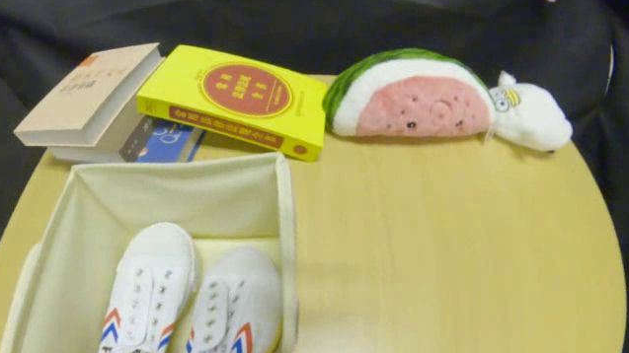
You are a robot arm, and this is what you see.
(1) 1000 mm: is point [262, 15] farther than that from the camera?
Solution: no
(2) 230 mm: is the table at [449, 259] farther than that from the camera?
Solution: yes
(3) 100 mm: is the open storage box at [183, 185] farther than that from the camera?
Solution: yes
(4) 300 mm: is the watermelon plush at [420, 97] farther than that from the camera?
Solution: yes
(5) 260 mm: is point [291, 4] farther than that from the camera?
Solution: yes
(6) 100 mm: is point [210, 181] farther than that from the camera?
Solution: yes
